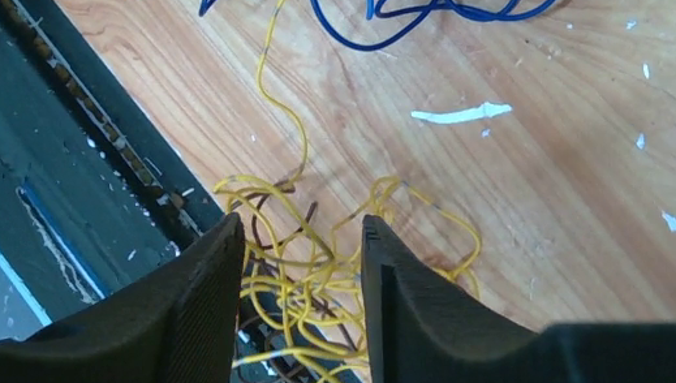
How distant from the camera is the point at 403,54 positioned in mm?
191

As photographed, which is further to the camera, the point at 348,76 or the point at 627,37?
the point at 348,76

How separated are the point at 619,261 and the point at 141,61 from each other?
0.204 meters

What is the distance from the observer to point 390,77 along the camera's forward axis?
0.196 m

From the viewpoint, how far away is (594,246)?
0.603 feet

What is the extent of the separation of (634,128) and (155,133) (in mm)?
202

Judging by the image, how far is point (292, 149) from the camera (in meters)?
0.223

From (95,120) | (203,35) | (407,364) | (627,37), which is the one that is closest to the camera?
(407,364)

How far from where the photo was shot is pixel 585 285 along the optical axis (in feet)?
0.621

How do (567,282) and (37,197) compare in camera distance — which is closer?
(567,282)

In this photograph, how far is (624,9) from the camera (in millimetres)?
158

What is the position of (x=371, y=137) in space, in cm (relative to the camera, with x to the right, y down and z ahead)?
(1.2, -2.0, 20.6)

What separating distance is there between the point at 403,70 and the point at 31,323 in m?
0.286

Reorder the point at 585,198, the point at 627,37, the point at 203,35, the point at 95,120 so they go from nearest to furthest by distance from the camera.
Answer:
the point at 627,37
the point at 585,198
the point at 203,35
the point at 95,120

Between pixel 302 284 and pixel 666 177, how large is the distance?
14.0 centimetres

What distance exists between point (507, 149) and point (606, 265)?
0.049 meters

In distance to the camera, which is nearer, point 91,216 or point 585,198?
point 585,198

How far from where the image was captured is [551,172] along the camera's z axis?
18.2cm

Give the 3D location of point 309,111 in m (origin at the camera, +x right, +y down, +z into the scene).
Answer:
(-0.011, -0.031, 0.214)

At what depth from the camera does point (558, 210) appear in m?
0.185

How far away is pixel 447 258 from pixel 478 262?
0.037 feet

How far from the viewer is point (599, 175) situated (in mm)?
176

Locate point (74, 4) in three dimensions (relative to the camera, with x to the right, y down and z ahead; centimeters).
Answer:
(-12.2, -8.7, 25.0)
